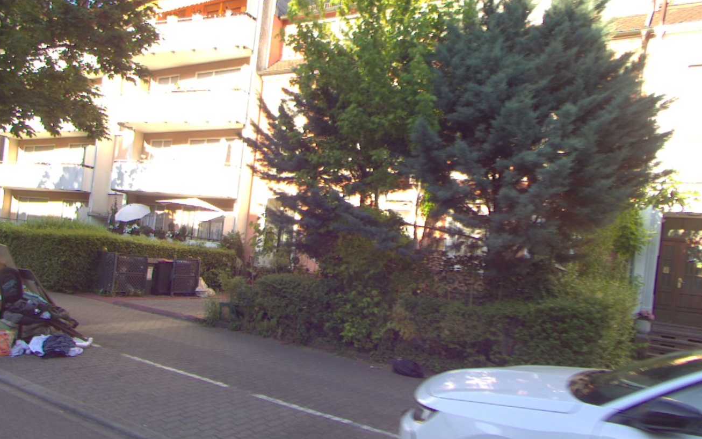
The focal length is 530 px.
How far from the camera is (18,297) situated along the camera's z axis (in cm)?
696

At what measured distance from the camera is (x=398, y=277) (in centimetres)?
890

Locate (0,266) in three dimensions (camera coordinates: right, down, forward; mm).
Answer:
(-5188, 671, 7613)

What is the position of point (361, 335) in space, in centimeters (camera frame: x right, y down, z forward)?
(18, 193, 906)

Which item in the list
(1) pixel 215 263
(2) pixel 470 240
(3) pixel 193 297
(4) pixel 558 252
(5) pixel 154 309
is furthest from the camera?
(1) pixel 215 263

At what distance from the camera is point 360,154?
9120mm

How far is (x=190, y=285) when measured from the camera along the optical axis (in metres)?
16.4

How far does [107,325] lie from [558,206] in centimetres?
789

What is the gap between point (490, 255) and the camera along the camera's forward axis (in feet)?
25.6

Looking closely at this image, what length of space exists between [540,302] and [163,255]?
39.3ft

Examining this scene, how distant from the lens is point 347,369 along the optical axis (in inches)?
322

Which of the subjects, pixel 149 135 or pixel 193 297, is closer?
pixel 193 297

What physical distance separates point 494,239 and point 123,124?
19782 mm

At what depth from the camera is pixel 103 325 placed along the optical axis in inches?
371

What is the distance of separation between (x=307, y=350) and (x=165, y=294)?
7978 millimetres

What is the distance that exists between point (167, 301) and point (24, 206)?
19813mm

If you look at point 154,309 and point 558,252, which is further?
point 154,309

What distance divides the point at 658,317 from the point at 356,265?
9.66 m

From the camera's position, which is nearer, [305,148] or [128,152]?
[305,148]

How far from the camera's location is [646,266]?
13.6 meters

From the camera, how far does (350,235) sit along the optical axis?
29.3 ft

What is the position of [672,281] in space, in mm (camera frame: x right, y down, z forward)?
(8366, 1573, 14098)

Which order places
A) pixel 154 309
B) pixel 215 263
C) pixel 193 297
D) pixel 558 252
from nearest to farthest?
pixel 558 252 → pixel 154 309 → pixel 193 297 → pixel 215 263
